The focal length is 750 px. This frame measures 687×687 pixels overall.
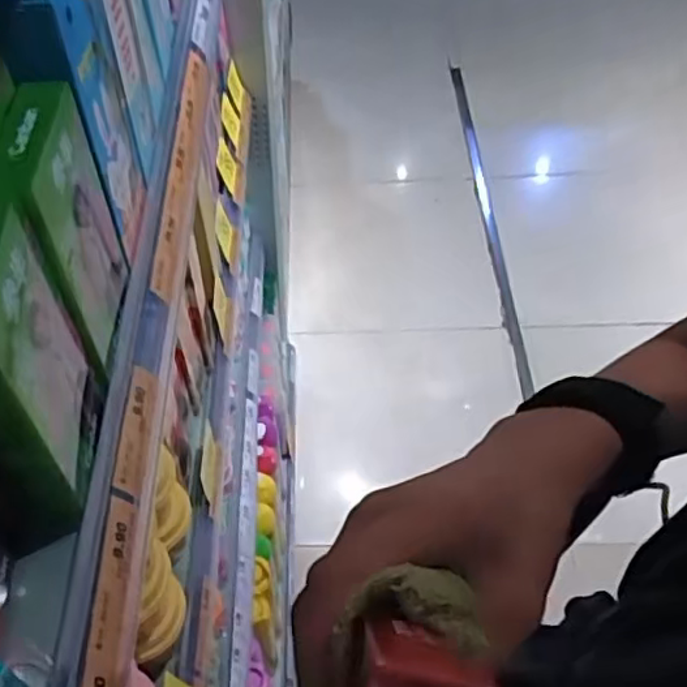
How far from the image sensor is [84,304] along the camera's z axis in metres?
0.40

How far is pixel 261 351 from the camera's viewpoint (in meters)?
1.36

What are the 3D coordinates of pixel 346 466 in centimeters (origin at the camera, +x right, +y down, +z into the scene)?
(0.5, 30.1, 180.4)

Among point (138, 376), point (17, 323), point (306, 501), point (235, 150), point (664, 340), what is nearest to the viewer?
point (17, 323)

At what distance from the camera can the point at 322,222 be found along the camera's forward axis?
215.7cm

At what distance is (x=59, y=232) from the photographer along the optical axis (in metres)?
0.37

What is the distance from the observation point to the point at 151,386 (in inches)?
18.39

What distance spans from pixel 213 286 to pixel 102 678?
23.17 inches

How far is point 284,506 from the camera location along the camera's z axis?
1.42 metres

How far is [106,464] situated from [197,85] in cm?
42.5

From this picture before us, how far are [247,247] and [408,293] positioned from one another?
88.2 centimetres

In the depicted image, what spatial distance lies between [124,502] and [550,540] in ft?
0.76

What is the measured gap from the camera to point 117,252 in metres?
0.46

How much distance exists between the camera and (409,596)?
228 millimetres

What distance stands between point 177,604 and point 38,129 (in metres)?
0.39

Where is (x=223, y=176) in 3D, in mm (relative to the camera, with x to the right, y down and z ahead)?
(-170, -232, 1065)

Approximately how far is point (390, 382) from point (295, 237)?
0.50m

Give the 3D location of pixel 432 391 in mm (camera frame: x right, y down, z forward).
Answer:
(222, 127, 1929)

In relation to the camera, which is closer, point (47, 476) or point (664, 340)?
point (47, 476)

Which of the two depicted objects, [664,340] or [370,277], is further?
[370,277]

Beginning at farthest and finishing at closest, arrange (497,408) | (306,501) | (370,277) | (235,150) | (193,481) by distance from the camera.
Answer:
(370,277) > (497,408) > (306,501) > (235,150) > (193,481)

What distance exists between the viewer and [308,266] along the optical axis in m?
2.11
